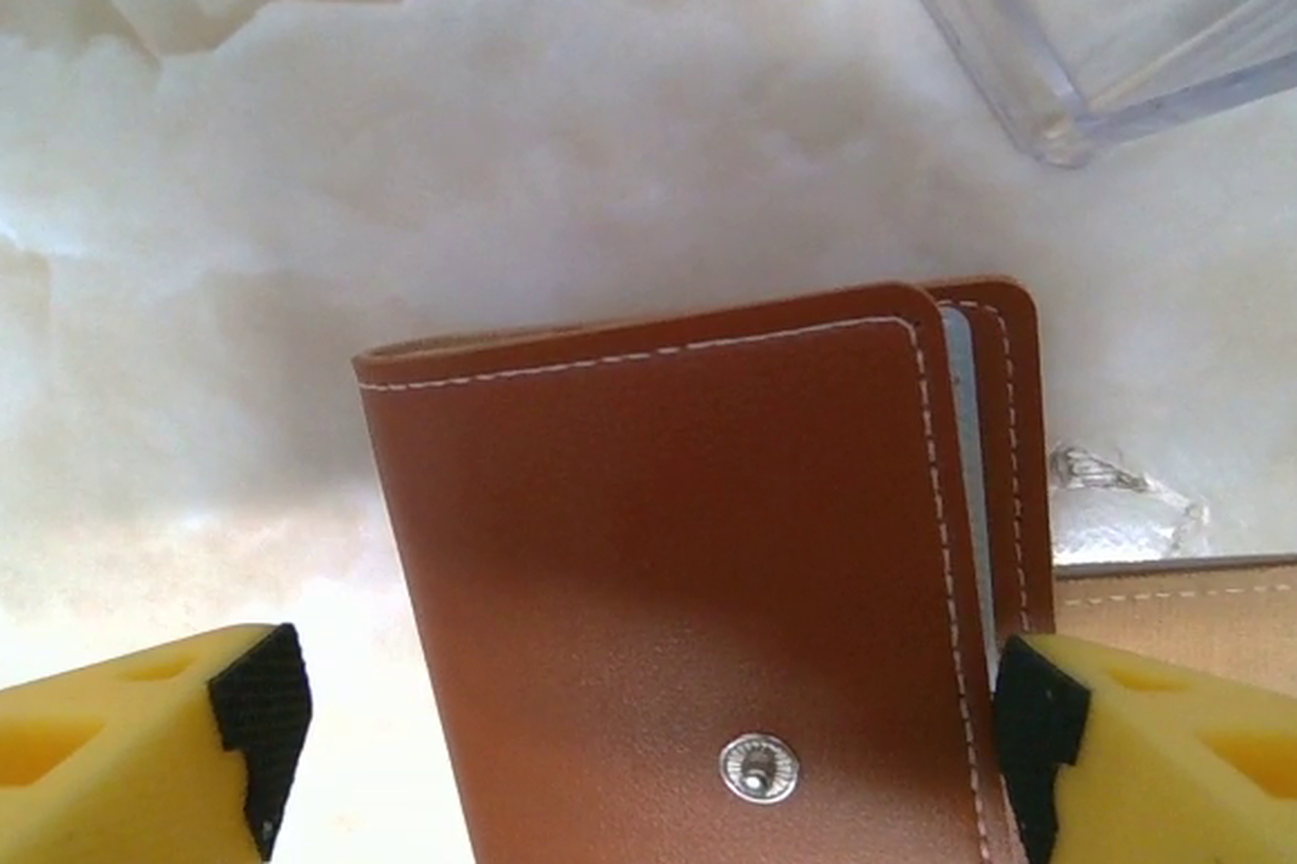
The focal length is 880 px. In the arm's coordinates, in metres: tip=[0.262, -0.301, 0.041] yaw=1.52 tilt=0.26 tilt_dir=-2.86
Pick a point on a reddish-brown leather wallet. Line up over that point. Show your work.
Reddish-brown leather wallet: pixel (688, 534)
Where the gripper would land: (656, 627)
Error right in the image ~ 0.003 m
Error up in the image ~ 0.012 m
Image right, in the arm's axes = (cos(yaw), sin(yaw)) = (cos(1.52), sin(1.52)) = (0.051, 0.999)
Image up, in the arm's axes = (-sin(yaw), cos(yaw)) = (-0.999, 0.051)
Move = error right * image right + error up * image up = 0.003 * (0.051, 0.999) + 0.012 * (-0.999, 0.051) = (-0.012, 0.004) m
Target = tip + move = (0.262, -0.301) + (-0.012, 0.004) = (0.250, -0.297) m
Length of the move = sqrt((-0.012)**2 + 0.004**2) = 0.013 m
Lined up before the move (within 0.02 m)? 0.013 < 0.02, so yes
